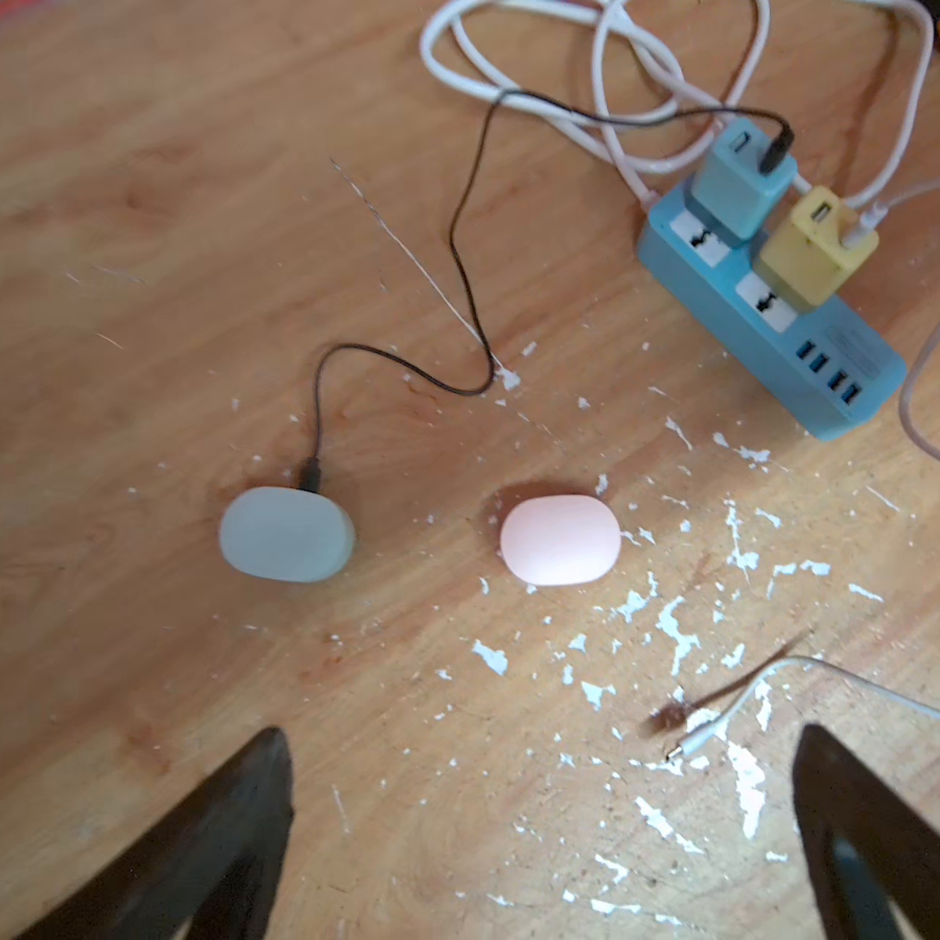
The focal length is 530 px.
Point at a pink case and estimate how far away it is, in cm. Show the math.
Location: (558, 538)
Opposite edges: (501, 545), (620, 535)
Apparent size = sqrt((620 - 501)**2 + (545 - 535)**2) = 119 px
True size ~ 5.9 cm
Depth = focal length * true size / apparent size = 530 * 5.9 / 119 = 26.3 cm
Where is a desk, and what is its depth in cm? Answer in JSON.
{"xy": [20, 324], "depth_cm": 29.3}
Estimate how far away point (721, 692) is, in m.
0.267
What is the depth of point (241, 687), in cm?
25.7
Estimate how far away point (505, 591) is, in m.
0.274
